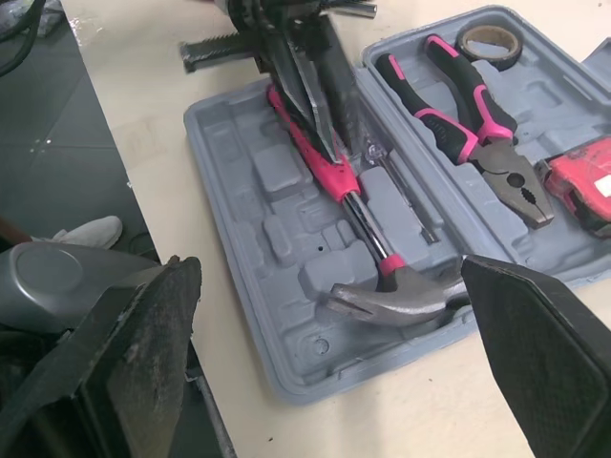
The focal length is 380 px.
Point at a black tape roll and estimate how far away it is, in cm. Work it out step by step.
Location: (497, 35)
Edges: (458, 35), (520, 55)
Size in the image = √((520 - 458)² + (55 - 35)²) = 65 px
Actual size ≈ 4.5 cm
Distance from the camera = focal length × actual size / size in the image = 380 × 4.5 / 65 = 26.3 cm
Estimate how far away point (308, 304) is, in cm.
18.7
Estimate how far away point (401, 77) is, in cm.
25.0
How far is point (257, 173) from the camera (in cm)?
22.3
